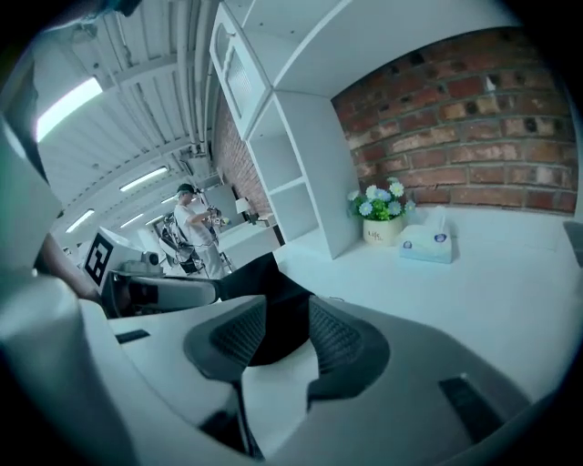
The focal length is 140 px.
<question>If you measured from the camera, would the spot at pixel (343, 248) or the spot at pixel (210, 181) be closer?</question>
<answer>the spot at pixel (343, 248)</answer>
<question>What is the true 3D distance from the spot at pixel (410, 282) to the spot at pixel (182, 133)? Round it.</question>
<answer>3.66 m</answer>
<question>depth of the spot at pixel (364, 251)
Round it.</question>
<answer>0.38 m</answer>
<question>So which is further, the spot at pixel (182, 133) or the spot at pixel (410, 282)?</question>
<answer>the spot at pixel (182, 133)</answer>
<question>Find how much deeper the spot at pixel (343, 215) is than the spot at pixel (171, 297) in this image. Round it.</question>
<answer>0.31 m</answer>
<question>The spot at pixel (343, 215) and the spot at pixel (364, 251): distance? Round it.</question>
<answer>0.13 m</answer>
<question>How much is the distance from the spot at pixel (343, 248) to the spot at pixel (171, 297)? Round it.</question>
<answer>0.44 m</answer>
